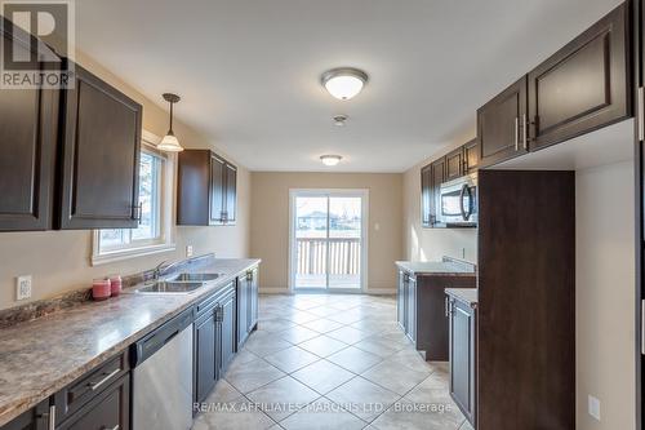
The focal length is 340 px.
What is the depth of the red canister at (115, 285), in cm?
234.6
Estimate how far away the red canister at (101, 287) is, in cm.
220.3
